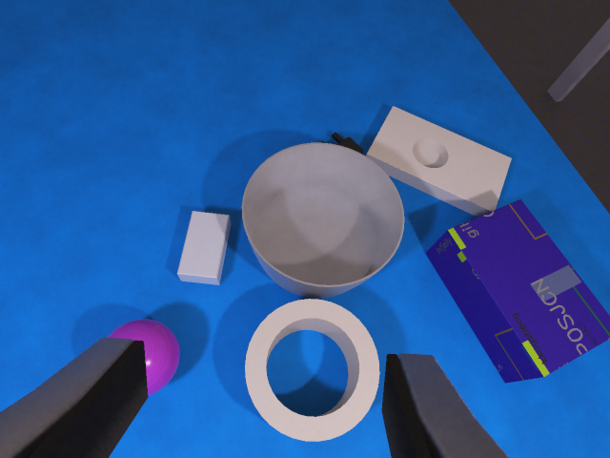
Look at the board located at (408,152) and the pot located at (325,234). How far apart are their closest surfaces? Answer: 5 cm
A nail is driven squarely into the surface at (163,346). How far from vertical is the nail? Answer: 49 degrees
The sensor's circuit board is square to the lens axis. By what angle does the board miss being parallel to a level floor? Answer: 27 degrees
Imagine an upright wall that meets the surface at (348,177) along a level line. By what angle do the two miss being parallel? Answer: 9 degrees
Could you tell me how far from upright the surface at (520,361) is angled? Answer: 0 degrees
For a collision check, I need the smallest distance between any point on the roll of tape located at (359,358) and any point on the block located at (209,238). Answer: 6 cm
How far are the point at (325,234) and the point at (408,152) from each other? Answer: 14 cm
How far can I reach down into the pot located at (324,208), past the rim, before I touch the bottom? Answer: 6 cm
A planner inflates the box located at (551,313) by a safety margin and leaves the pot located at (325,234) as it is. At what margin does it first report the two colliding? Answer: 5 cm
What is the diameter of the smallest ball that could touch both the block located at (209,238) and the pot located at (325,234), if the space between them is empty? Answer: 2 cm
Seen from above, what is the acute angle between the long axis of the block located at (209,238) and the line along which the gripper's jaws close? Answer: 88 degrees
